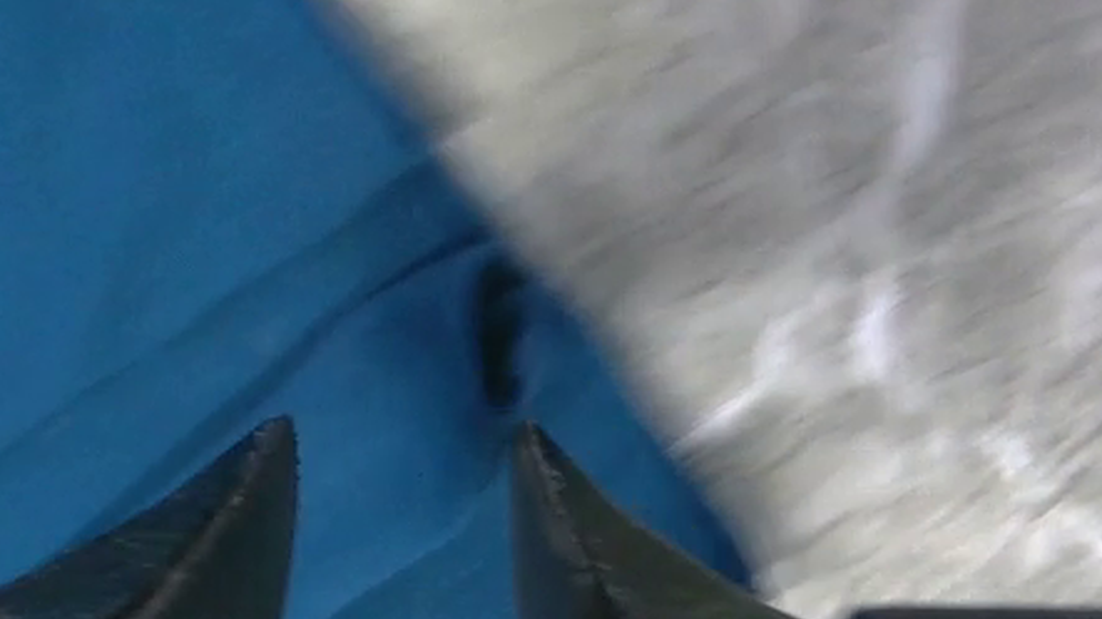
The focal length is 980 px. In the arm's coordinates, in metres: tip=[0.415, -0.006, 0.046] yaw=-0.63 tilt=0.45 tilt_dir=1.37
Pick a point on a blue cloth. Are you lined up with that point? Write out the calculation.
Blue cloth: at (18, 192)
Going straight down, the gripper lands at: (438, 353)
Gap right in the image ≈ -0.075 m
Gap up in the image ≈ 0.027 m
Image right, in the arm's axes = (cos(yaw), sin(yaw)) = (cos(-0.63), sin(-0.63)) = (0.808, -0.589)
Image up, in the arm's axes = (-sin(yaw), cos(yaw)) = (0.589, 0.808)
Move = gap right × image right + gap up × image up = -0.075 × (0.808, -0.589) + 0.027 × (0.589, 0.808) = (-0.045, 0.066) m
Goal = tip + move = (0.415, -0.006) + (-0.045, 0.066) = (0.370, 0.060) m
Distance to move = √((-0.045)² + 0.066²) = 0.080 m
Lined up (within 0.02 m)? 0.080 ≥ 0.02, so no
